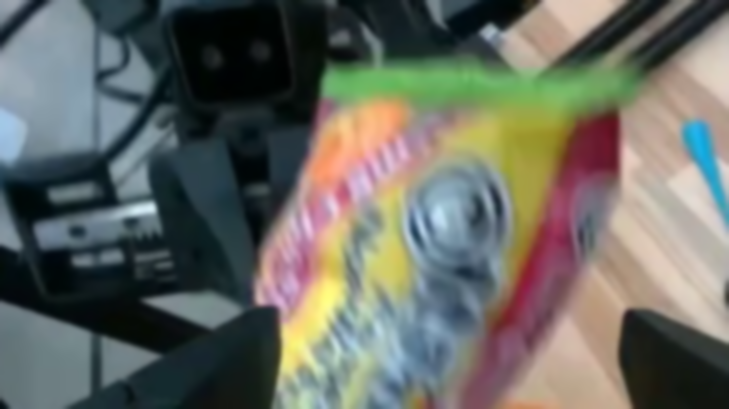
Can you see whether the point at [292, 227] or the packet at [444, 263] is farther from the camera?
The point at [292, 227].
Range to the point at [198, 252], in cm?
Approximately 23.1 cm.
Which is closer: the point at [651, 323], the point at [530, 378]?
The point at [651, 323].
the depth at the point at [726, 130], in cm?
Approximately 49.5 cm.
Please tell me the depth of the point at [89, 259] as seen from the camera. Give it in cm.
Approximately 24.6 cm.
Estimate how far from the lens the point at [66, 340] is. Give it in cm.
Approximately 279.1 cm.
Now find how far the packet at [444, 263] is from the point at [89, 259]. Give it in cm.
Approximately 17.9 cm.
